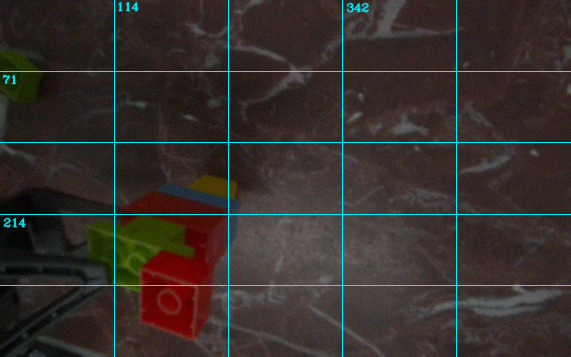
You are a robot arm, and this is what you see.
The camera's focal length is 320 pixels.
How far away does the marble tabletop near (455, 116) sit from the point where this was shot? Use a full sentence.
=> The camera sees the marble tabletop near (455, 116) at a depth of 24.2 cm.
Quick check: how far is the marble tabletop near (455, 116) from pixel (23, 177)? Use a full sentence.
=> The segment joining the marble tabletop near (455, 116) and pixel (23, 177) has a length of 43.8 cm.
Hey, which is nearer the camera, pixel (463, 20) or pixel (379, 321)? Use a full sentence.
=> Depth-wise, of pixel (463, 20) and pixel (379, 321), the nearer is pixel (463, 20).
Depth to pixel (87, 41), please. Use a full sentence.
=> From the viewpoint of this photo, pixel (87, 41) is 28.8 cm away.
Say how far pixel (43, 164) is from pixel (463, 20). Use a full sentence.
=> The vector from pixel (43, 164) to pixel (463, 20) has a length of 41.0 cm.
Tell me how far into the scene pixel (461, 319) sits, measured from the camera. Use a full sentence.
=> Relative to the camera, pixel (461, 319) sits at a depth of 27.7 cm.
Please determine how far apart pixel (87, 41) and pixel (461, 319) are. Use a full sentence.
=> A straight line from pixel (87, 41) to pixel (461, 319) would be 40.5 cm long.
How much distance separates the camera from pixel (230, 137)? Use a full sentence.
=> The camera's distance to pixel (230, 137) comes out to 28.1 cm.
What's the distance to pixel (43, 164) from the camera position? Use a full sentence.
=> The scene depth at pixel (43, 164) is 33.4 cm.
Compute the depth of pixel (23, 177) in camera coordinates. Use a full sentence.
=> From where the picture was taken, pixel (23, 177) is about 34.5 cm away.
